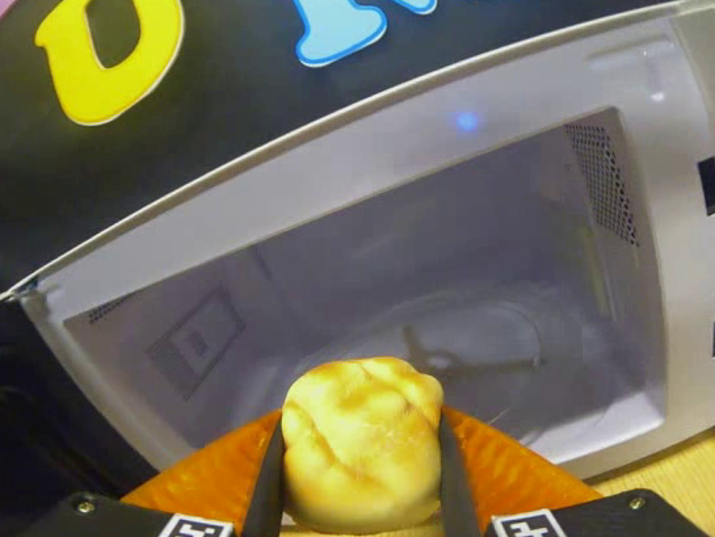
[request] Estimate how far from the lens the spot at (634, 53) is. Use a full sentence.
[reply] From where the picture was taken, the spot at (634, 53) is about 9.2 cm away.
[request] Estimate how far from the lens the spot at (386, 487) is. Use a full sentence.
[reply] From where the picture was taken, the spot at (386, 487) is about 10.5 cm away.
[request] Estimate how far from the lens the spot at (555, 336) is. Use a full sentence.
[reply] From where the picture was taken, the spot at (555, 336) is about 26.7 cm away.
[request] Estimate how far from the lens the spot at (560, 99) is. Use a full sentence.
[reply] From where the picture was taken, the spot at (560, 99) is about 10.3 cm away.
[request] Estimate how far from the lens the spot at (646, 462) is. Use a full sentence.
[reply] From where the picture was taken, the spot at (646, 462) is about 18.1 cm away.
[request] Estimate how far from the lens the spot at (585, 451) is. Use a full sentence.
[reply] From where the picture was taken, the spot at (585, 451) is about 17.7 cm away.
